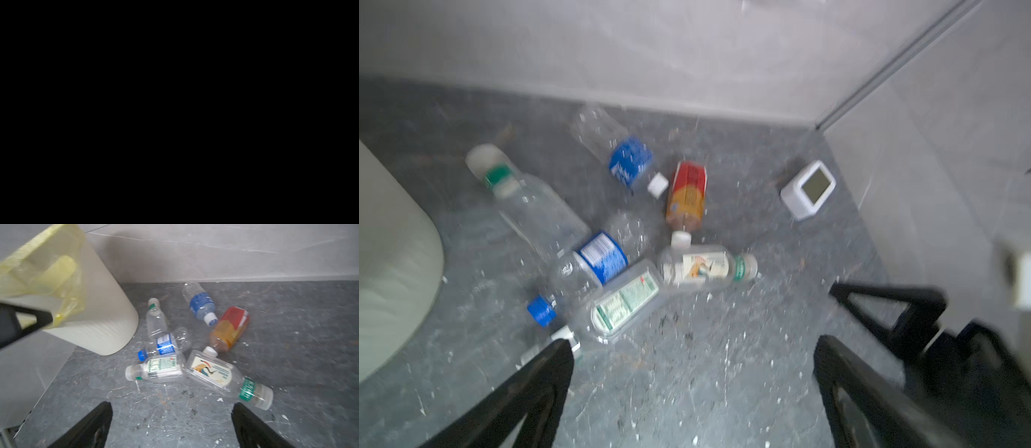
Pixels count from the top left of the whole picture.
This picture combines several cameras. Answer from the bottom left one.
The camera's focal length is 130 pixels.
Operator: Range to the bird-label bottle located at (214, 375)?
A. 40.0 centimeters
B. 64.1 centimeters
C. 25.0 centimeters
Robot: C
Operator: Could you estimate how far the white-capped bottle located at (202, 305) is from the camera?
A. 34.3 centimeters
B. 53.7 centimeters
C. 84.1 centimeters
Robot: A
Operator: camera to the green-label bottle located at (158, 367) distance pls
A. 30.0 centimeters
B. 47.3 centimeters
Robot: A
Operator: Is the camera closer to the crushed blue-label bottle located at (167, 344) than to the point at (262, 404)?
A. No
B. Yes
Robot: A
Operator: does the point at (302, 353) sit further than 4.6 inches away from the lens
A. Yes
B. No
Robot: A
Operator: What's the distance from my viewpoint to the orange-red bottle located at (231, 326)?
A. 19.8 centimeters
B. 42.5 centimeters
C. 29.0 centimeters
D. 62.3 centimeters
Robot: C
